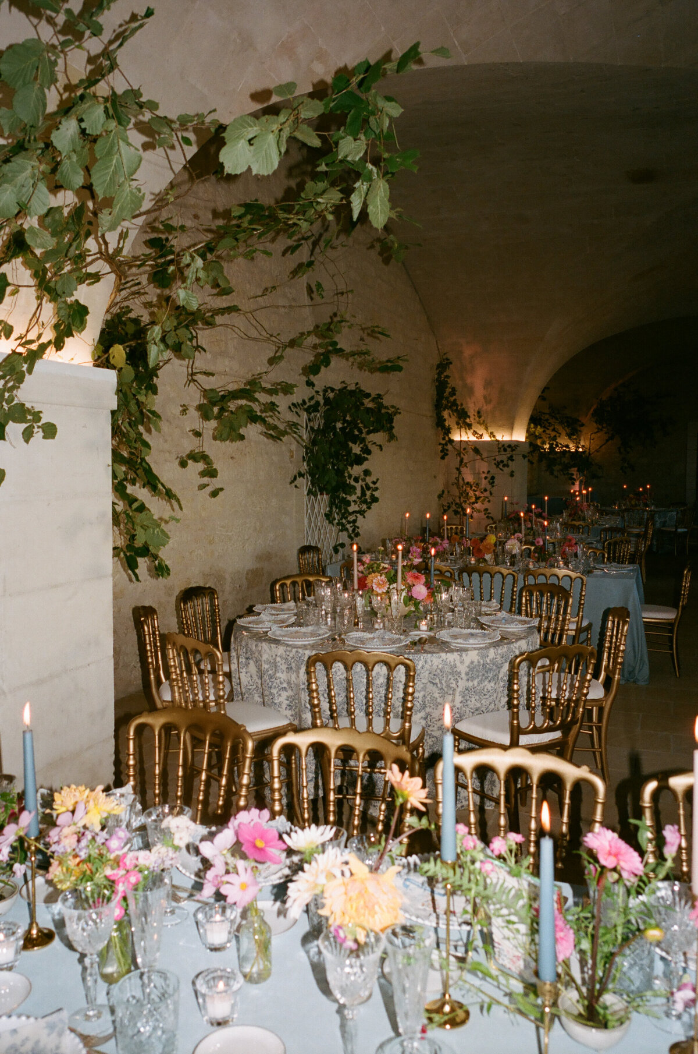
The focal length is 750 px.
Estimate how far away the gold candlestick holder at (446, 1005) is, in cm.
123.3
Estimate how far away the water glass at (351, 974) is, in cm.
118.1
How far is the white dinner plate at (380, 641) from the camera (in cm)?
372.1
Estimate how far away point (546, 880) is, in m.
1.00
